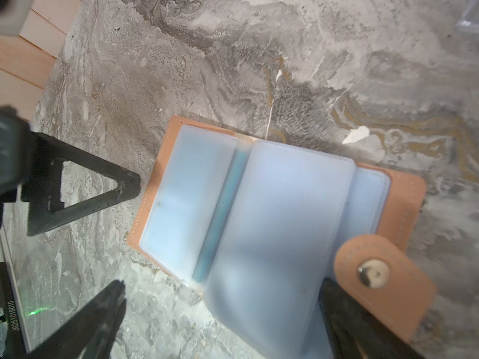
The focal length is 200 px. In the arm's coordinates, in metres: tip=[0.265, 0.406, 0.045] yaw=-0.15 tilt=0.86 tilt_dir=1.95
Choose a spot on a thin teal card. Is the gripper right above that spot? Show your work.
Thin teal card: at (221, 210)
Where the gripper would land: (235, 286)
Offset right in the picture ≈ -0.013 m
Offset up in the picture ≈ 0.038 m
Picture right, in the arm's axes = (cos(yaw), sin(yaw)) = (cos(-0.15), sin(-0.15)) = (0.989, -0.149)
Picture up, in the arm's axes = (-sin(yaw), cos(yaw)) = (0.149, 0.989)
Move = offset right × picture right + offset up × picture up = -0.013 × (0.989, -0.149) + 0.038 × (0.149, 0.989) = (-0.007, 0.040) m
Goal = tip + move = (0.265, 0.406) + (-0.007, 0.040) = (0.258, 0.446) m
Distance to move = √((-0.007)² + 0.040²) = 0.041 m
Lined up (within 0.02 m)? 0.041 ≥ 0.02, so no
